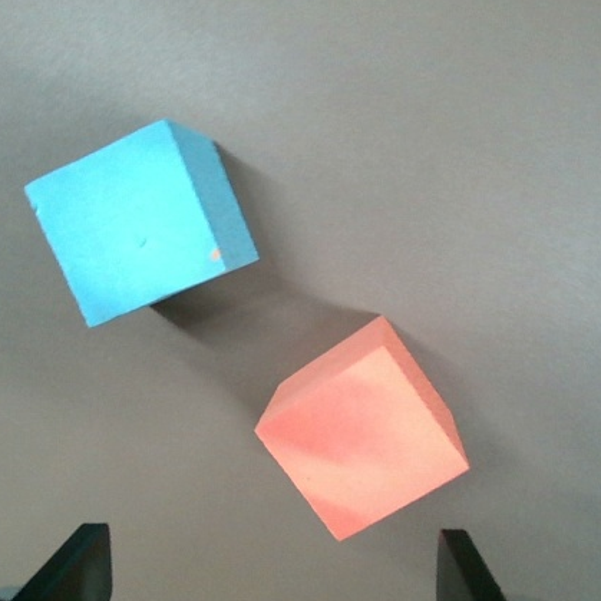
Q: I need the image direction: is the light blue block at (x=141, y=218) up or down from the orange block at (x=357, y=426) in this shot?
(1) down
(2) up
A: (2) up
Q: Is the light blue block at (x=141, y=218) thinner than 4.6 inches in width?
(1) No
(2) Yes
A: (2) Yes
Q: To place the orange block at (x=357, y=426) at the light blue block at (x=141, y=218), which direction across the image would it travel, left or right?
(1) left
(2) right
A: (1) left
